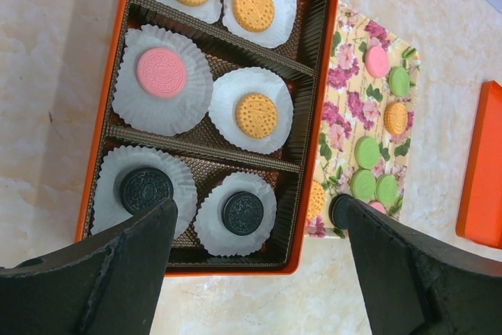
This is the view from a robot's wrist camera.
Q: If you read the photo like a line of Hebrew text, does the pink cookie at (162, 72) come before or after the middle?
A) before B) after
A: B
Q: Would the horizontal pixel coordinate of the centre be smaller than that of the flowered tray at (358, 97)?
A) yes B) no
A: A
